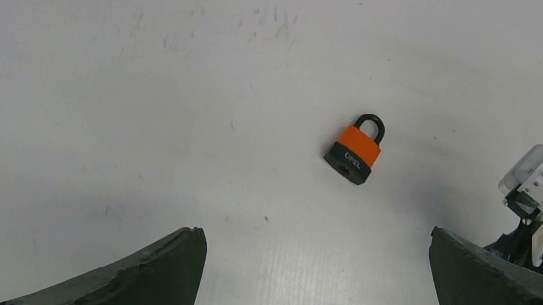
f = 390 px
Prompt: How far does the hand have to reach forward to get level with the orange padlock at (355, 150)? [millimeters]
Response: about 182 mm

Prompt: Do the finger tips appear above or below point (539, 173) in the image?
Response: below

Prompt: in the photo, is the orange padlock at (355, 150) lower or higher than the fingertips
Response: higher

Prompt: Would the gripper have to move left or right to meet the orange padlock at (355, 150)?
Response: right

